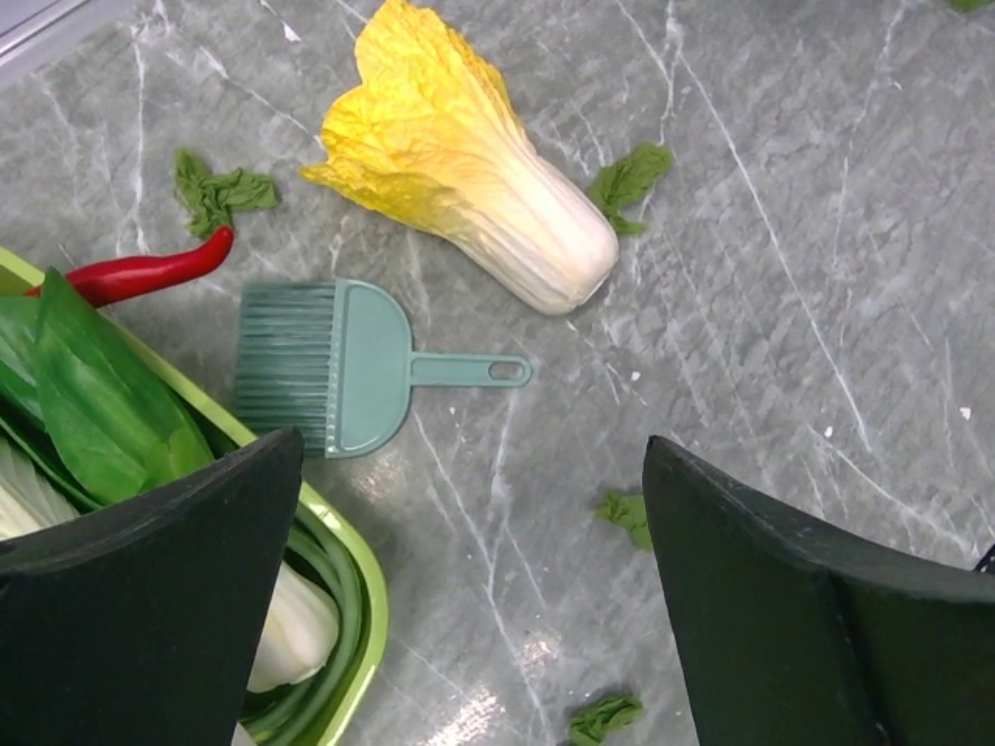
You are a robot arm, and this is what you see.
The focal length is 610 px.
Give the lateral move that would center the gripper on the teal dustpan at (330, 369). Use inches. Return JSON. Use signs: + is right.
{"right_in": -4.1}
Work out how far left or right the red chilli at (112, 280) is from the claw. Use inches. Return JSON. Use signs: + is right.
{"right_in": -7.3}
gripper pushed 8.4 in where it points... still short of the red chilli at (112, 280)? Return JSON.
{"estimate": false}
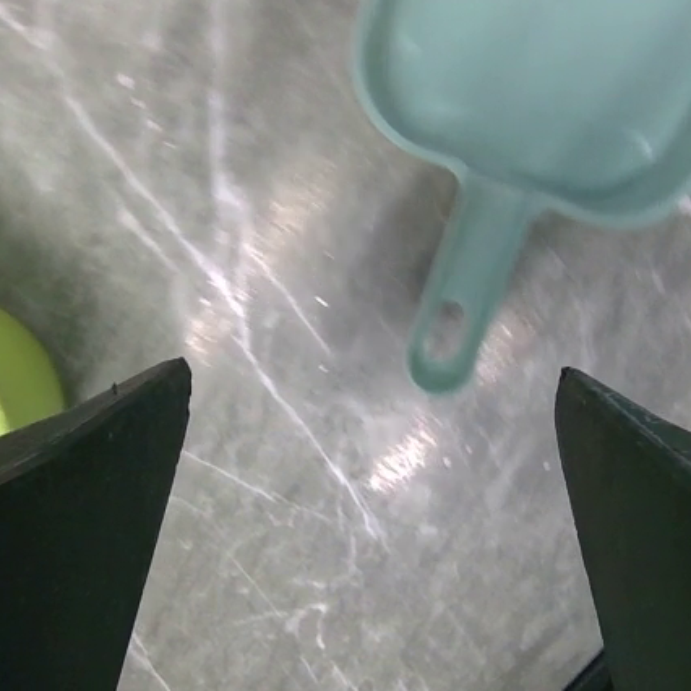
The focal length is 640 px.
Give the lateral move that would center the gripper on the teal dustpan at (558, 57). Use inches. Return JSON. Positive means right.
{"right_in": 2.7}
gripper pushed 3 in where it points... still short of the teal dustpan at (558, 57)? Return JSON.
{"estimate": true}
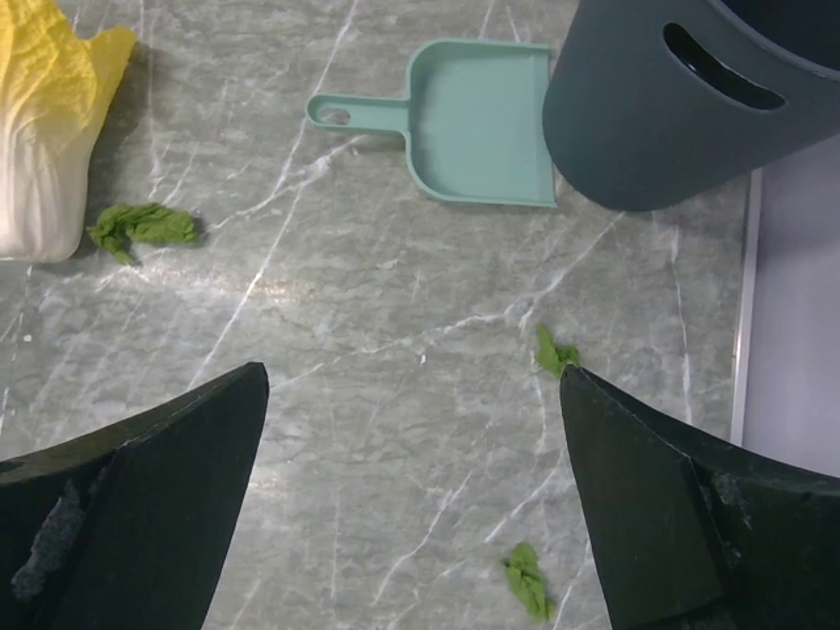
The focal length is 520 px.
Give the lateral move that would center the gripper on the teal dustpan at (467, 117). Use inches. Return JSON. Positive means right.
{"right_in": 1.4}
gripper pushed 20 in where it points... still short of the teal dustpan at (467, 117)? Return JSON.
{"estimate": false}
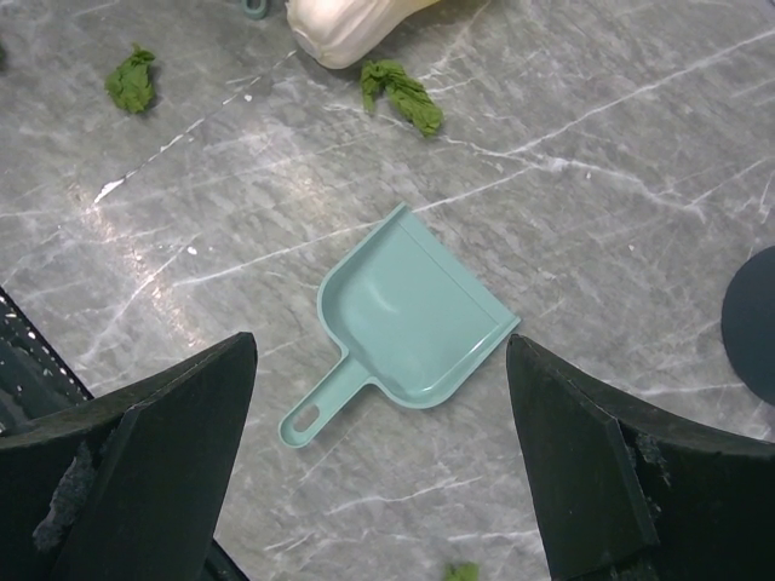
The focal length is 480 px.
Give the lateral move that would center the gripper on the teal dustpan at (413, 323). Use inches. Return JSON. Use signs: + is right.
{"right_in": 0.7}
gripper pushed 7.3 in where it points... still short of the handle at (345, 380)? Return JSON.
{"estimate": false}
